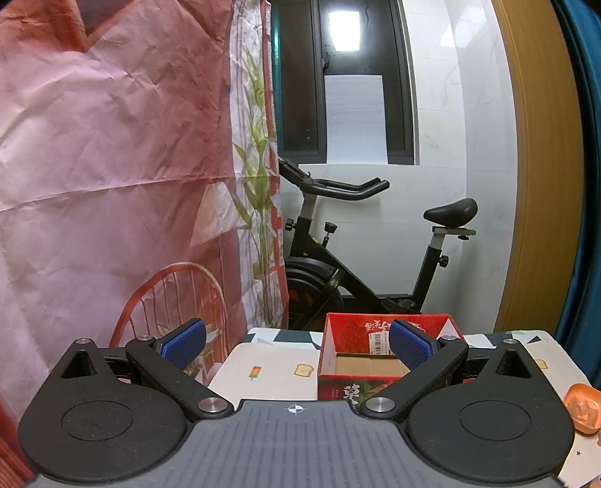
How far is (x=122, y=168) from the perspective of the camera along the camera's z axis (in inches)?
12.41

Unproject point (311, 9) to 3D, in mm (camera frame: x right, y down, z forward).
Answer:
(72, -1433, 1292)

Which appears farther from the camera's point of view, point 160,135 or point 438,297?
point 438,297

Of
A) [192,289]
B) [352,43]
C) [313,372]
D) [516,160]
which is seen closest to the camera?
[192,289]

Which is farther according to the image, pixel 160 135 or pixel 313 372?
pixel 313 372

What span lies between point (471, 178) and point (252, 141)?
3.447 ft

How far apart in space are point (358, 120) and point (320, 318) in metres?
1.035

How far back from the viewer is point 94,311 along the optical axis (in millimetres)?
267

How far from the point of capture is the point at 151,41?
31.2 centimetres

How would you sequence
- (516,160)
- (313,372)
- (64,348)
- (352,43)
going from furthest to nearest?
(352,43) → (516,160) → (313,372) → (64,348)

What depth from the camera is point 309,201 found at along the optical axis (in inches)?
45.50

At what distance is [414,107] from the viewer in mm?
1228

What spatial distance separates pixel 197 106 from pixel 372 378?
588 mm

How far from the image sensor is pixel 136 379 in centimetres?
7.9

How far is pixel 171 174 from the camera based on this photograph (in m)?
0.430

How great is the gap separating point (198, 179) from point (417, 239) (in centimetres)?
116.3

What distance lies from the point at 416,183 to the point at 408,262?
0.407 meters

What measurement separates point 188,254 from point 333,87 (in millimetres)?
1321

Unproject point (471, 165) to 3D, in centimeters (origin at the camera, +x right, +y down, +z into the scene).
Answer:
(83.0, -38.9, 116.6)

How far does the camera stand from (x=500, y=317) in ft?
2.763

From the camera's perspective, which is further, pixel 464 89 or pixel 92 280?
pixel 464 89

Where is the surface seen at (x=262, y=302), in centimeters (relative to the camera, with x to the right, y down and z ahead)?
(-12.3, 19.0, 89.9)

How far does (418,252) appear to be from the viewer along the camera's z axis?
4.508 feet
